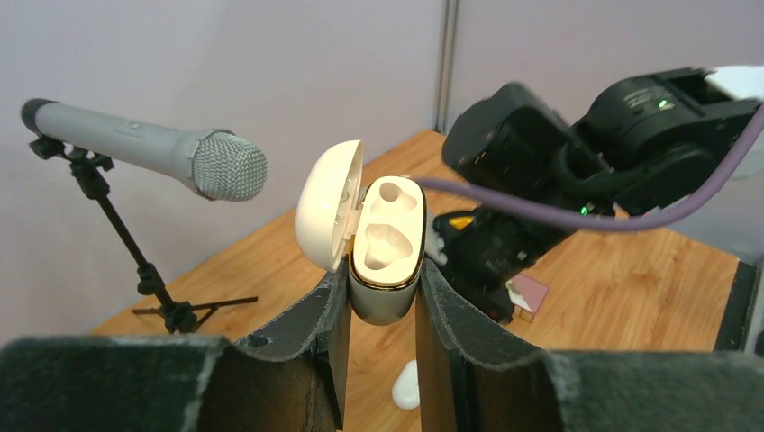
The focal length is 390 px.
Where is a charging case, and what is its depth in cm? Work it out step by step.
Position in the image: (372, 227)
Edge pixels: (304, 186), (419, 274)
Apparent size = √((419 - 304)² + (274 - 186)²) = 145 px
True size ≈ 4.2 cm
Depth = focal length · true size / apparent size = 390 · 4.2 / 145 = 11.3 cm
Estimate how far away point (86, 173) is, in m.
0.365
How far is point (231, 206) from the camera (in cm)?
67.9
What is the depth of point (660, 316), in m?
0.596
